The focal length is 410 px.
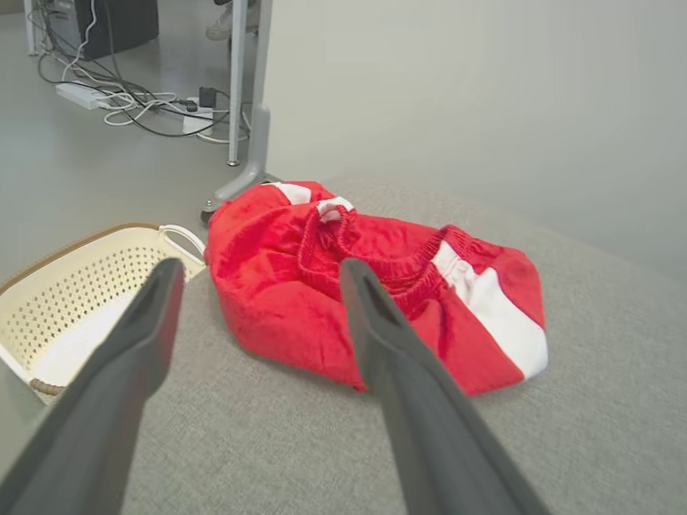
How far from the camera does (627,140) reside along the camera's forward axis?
25.02 inches

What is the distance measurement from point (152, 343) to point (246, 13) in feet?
3.406

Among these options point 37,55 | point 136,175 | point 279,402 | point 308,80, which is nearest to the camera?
point 279,402

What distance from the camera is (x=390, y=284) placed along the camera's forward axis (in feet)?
1.005

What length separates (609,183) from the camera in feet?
2.215

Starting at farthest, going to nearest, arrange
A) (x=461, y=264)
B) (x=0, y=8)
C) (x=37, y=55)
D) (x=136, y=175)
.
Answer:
1. (x=0, y=8)
2. (x=37, y=55)
3. (x=136, y=175)
4. (x=461, y=264)

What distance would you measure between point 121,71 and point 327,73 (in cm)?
128.3

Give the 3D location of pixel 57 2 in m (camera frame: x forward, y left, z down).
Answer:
(1.419, 1.144, -1.039)

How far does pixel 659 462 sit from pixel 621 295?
0.157 meters

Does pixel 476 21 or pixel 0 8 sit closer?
pixel 476 21

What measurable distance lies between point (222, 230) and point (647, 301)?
0.359m

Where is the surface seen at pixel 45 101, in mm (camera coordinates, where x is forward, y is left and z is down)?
(1294, 1078, -570)

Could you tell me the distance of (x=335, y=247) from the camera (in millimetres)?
341

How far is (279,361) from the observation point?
25.6cm

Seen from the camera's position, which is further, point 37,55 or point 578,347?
point 37,55

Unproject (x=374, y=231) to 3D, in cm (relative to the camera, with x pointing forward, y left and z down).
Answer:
(37.0, -2.6, -2.3)

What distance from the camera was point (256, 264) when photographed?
0.308 metres

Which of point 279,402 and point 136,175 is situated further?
point 136,175

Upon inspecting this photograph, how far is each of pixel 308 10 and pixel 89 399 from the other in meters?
0.836

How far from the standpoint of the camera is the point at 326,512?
209 millimetres

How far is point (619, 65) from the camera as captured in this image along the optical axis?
0.595 metres

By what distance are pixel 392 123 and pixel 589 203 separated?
345mm

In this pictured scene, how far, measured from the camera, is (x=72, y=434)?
0.056 m
